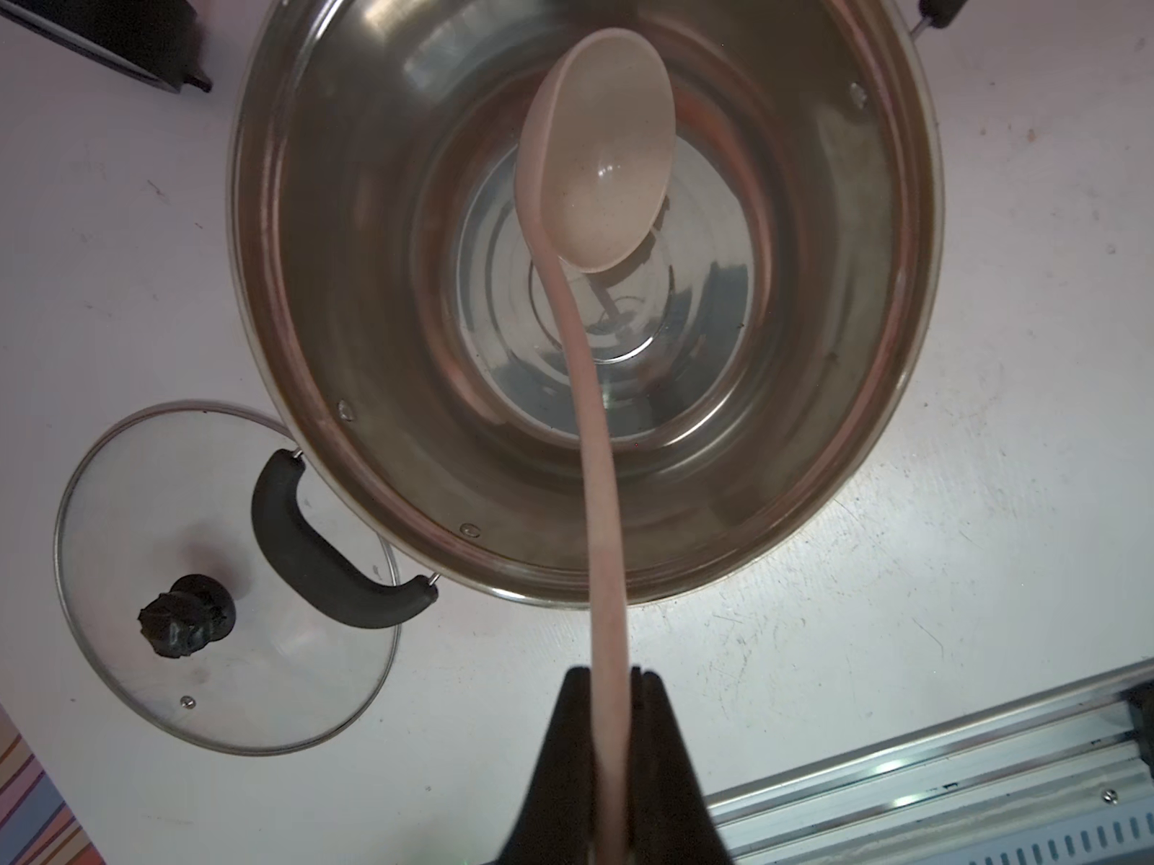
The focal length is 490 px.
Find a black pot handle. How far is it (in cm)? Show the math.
Position in the image: (323, 578)
Endpoints: (257, 483), (402, 621)
Span in the image = √((402 - 257)² + (621 - 483)²) = 200 px
Physical span ≈ 7.9 cm
Distance from the camera = focal length × physical span / span in the image = 490 × 7.9 / 200 = 19.4 cm
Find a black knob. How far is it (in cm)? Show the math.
Position in the image: (189, 617)
Endpoints: (169, 592), (208, 643)
Span in the image = √((208 - 169)² + (643 - 592)²) = 64 px
Physical span ≈ 3.8 cm
Distance from the camera = focal length × physical span / span in the image = 490 × 3.8 / 64 = 29.1 cm
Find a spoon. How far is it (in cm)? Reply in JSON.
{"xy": [597, 139], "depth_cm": 21.9}
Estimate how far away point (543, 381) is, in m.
0.311
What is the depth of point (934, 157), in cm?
17.3
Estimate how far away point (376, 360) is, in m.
0.240
